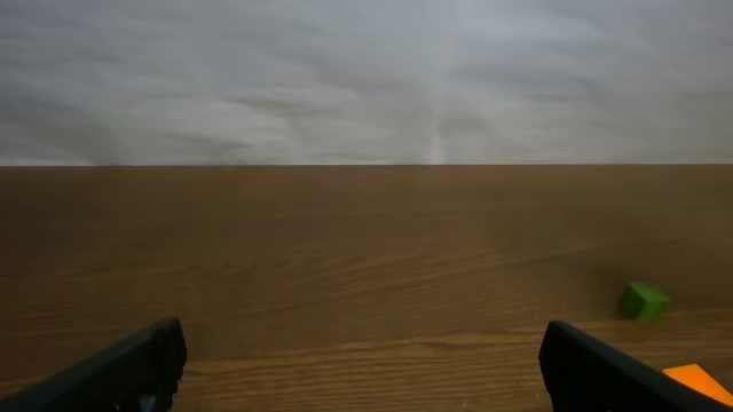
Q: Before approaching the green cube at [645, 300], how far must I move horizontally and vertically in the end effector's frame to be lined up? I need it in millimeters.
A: right: 264 mm, down: 166 mm
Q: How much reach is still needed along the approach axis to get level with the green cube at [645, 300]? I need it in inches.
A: about 8.8 in
